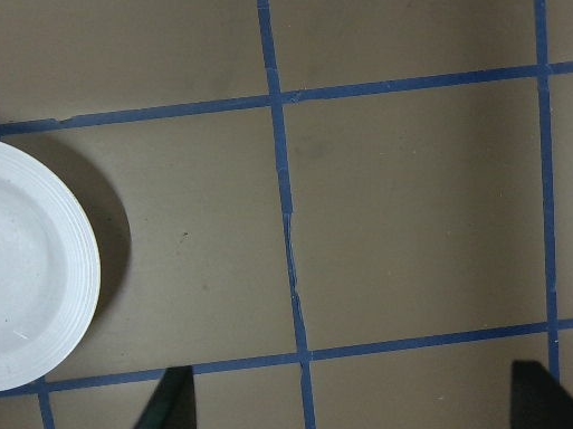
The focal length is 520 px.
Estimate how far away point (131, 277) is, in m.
0.47
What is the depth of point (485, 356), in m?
0.49
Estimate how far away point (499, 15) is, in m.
0.45
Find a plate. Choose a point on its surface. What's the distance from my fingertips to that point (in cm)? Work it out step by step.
Where the fingertips would meet: pixel (348, 374), depth ≈ 16.0 cm
Plate: pixel (24, 246), depth ≈ 45.9 cm
Ahead = object depth - fingertip depth = 45.9 - 16.0 = 29.9 cm
Right of the fingertips ≈ -26.5 cm
Down from the fingertips ≈ -0.6 cm
Total distance = √(ahead² + right² + down²) = √(29.9² + (-26.5)² + (-0.6)²) = 40.0 cm
